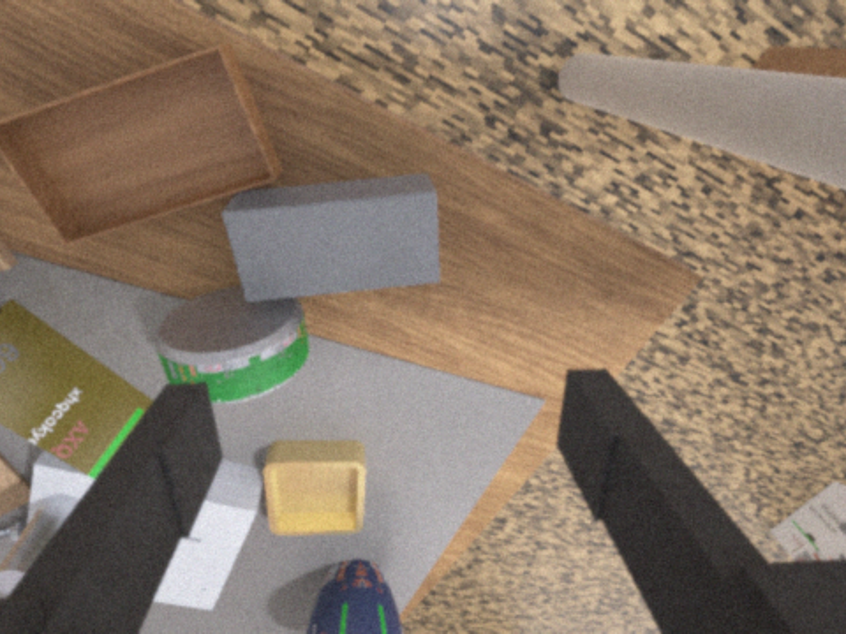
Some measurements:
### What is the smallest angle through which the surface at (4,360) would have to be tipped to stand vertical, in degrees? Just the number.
21

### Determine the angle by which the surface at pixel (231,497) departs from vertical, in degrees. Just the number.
1

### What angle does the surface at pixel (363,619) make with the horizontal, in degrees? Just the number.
83

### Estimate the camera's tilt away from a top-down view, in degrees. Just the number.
31

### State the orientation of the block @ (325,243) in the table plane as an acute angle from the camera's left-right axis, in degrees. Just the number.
3

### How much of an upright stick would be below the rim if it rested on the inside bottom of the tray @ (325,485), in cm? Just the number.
1.8

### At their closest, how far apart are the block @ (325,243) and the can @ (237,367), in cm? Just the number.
0.5

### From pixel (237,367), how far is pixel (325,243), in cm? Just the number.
8.2

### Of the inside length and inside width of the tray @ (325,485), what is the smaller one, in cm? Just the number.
6.8

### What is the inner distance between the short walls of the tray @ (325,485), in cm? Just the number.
7.8

